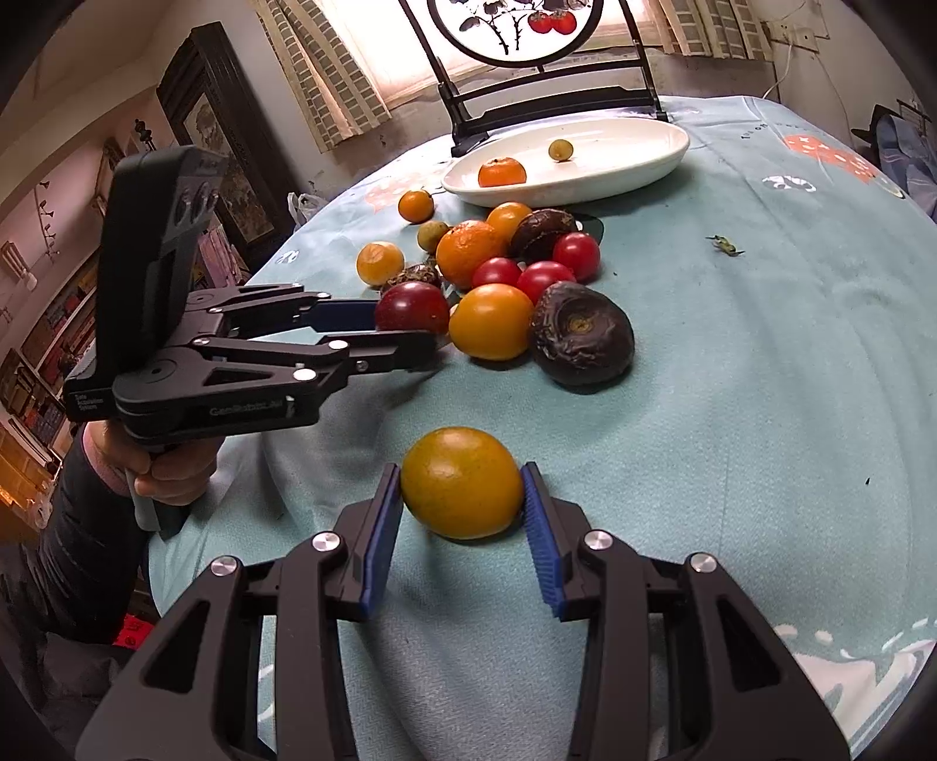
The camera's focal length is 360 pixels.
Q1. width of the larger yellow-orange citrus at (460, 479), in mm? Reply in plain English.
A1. A gripper closing on the larger yellow-orange citrus at (460, 479) needs an opening of about 38 millimetres.

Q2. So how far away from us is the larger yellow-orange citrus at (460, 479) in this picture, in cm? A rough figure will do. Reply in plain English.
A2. Looking through the camera, the larger yellow-orange citrus at (460, 479) is about 10 centimetres away.

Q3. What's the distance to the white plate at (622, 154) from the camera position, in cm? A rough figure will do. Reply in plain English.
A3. From where the picture was taken, the white plate at (622, 154) is about 29 centimetres away.

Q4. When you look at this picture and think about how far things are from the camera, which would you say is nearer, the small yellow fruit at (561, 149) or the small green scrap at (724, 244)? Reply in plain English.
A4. The nearer to the camera, of the small yellow fruit at (561, 149) and the small green scrap at (724, 244), is the small green scrap.

